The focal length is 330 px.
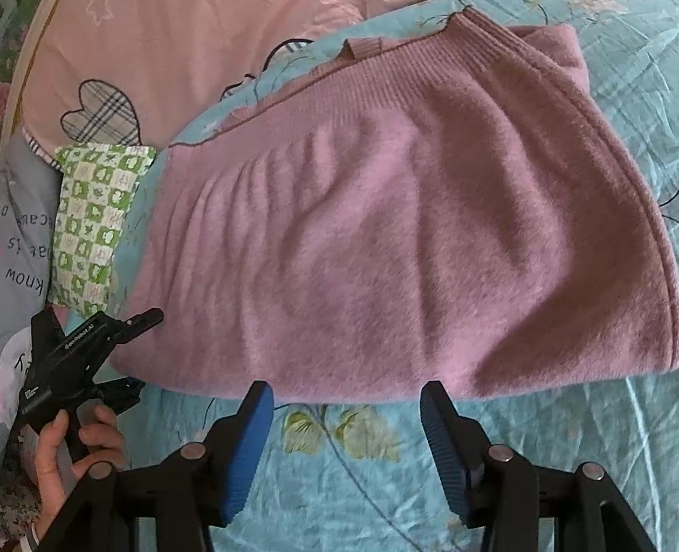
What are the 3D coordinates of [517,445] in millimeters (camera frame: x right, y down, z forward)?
(89, 83, 132)

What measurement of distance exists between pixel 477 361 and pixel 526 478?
0.314ft

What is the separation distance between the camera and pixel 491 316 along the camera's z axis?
14.7cm

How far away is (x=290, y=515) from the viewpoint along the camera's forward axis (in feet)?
0.58

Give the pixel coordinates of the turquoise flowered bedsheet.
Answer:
(672, 460)

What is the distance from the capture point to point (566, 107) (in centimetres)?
14.3

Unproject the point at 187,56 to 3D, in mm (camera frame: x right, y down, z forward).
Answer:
(-200, -297, 339)

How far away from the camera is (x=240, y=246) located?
0.26 m

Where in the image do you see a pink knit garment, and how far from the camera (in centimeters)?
(403, 227), 18.4 centimeters

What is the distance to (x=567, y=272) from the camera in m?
0.13

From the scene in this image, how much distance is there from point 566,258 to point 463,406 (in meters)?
0.09

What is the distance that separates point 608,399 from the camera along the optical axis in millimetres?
114

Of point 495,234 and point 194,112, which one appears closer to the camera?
point 495,234

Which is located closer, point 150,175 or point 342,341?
point 342,341

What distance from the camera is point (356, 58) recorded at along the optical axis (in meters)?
0.26

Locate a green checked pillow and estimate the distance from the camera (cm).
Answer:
[95, 227], 49.0 cm

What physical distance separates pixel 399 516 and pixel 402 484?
0.064 ft

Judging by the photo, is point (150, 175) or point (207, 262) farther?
point (150, 175)

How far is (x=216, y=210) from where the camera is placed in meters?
0.30

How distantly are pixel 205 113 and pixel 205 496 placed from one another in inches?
19.51
